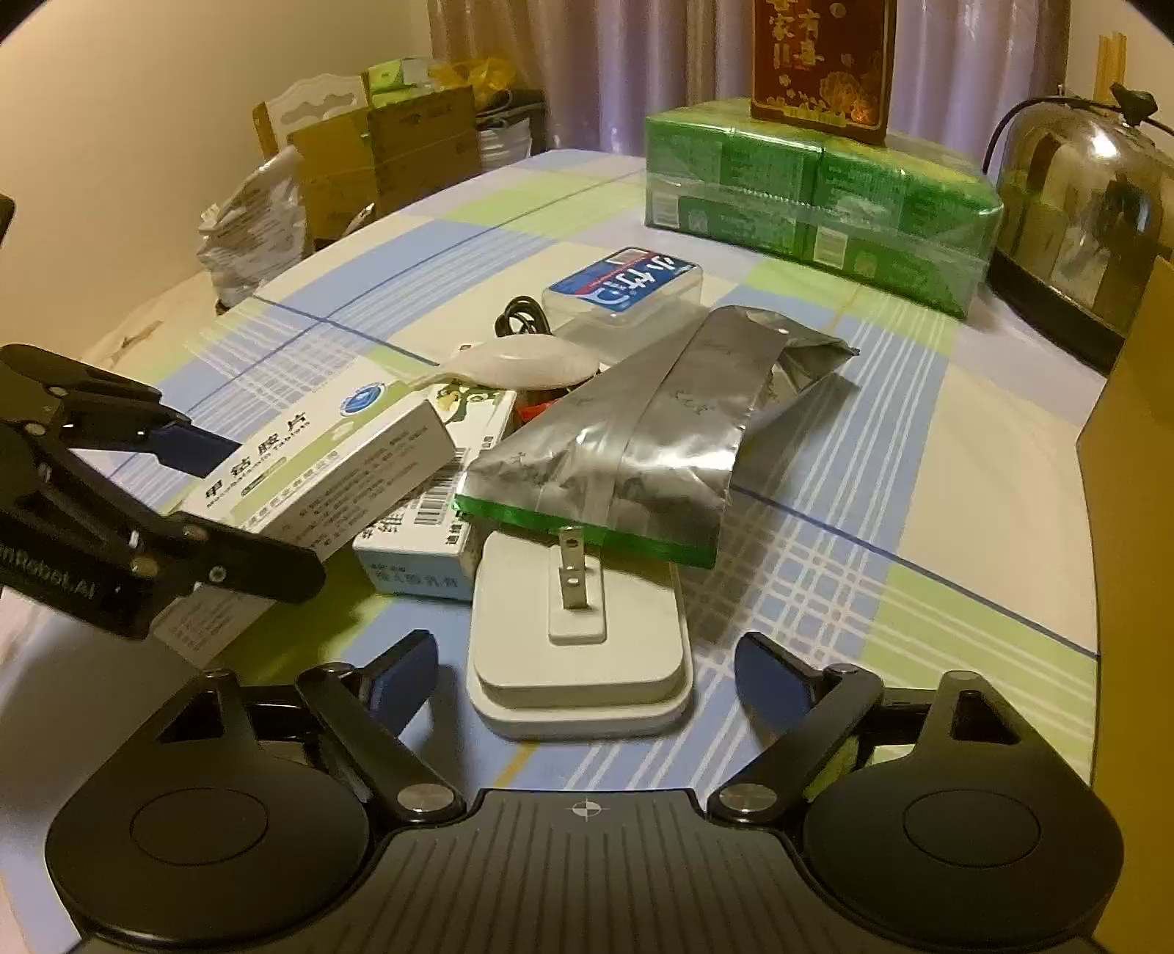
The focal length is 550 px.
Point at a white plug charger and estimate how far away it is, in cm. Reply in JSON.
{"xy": [579, 660], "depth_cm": 13.9}
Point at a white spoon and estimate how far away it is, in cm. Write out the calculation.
Position in the image: (513, 362)
Endpoints: (442, 363), (600, 363)
Size in pixels = 600 - 442 = 158 px
Actual size ≈ 6.8 cm
Depth = focal length · actual size / size in pixels = 550 · 6.8 / 158 = 23.7 cm
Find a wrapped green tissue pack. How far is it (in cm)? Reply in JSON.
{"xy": [815, 197], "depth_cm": 31.3}
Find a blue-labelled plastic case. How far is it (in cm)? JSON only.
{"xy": [624, 290], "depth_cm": 26.7}
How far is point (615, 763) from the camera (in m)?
0.145
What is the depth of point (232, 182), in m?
1.188
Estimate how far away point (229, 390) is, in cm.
28.9
